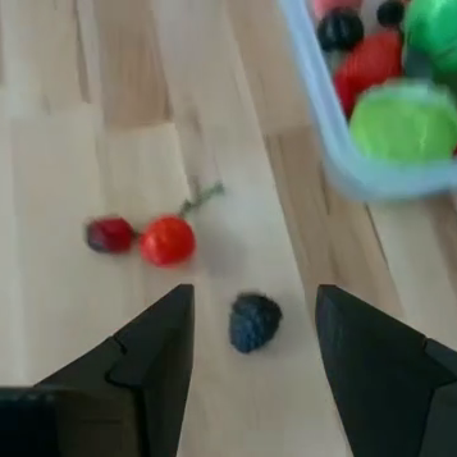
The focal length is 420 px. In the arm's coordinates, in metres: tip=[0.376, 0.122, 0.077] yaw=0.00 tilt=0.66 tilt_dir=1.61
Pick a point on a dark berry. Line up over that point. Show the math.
Dark berry: at (255, 321)
Where the gripper would land: (256, 328)
Offset right in the picture ≈ -0.001 m
Offset up in the picture ≈ 0.003 m
Picture right, in the arm's axes = (cos(yaw), sin(yaw)) = (cos(0.00), sin(0.00)) = (1.000, 0.000)
Picture up, in the arm's axes = (-sin(yaw), cos(yaw)) = (0.000, 1.000)
Move = offset right · picture right + offset up · picture up = -0.001 · (1.000, 0.000) + 0.003 · (0.000, 1.000) = (-0.001, 0.003) m
Goal = tip + move = (0.376, 0.122) + (-0.001, 0.003) = (0.375, 0.125) m
Distance to move = √((-0.001)² + 0.003²) = 0.003 m
Lined up before moving (within 0.02 m)? 0.003 < 0.02, so yes
